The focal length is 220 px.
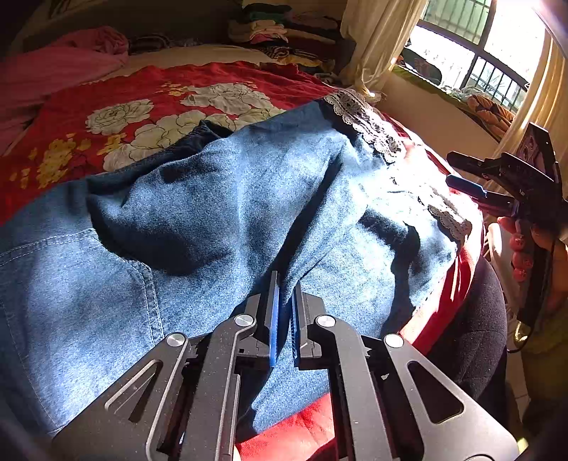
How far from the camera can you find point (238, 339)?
2.71 inches

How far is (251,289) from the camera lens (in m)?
0.118

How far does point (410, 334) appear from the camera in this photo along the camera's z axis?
0.137 metres

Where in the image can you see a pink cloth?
(64, 60)

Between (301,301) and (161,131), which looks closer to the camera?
(301,301)

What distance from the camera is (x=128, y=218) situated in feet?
0.323

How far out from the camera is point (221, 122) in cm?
24.3

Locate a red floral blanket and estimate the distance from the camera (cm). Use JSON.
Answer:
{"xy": [117, 106], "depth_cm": 22.1}

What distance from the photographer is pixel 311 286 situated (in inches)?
5.16

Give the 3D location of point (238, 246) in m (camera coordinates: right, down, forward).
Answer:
(-0.025, 0.012, 0.122)

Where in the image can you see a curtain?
(376, 38)

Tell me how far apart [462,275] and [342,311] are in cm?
17.8

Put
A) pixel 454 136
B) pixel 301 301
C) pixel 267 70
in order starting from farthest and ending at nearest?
pixel 454 136 → pixel 267 70 → pixel 301 301

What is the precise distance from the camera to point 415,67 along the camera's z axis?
1300mm

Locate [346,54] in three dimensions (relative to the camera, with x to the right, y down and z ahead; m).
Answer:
(0.539, -1.460, 1.372)

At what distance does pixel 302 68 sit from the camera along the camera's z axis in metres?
1.409

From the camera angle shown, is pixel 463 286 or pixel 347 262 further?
pixel 463 286

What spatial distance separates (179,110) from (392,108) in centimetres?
179.8

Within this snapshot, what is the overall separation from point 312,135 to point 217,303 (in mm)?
181

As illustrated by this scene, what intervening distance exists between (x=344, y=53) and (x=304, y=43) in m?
0.362
